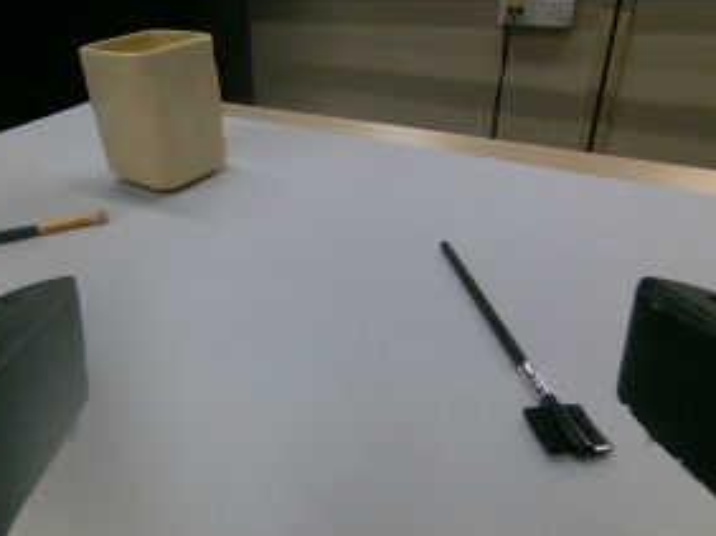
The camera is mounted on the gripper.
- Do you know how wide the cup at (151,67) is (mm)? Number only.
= 98
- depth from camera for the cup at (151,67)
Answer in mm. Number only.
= 391
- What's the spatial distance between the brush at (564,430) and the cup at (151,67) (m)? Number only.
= 0.341
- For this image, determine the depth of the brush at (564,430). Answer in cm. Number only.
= 21.3
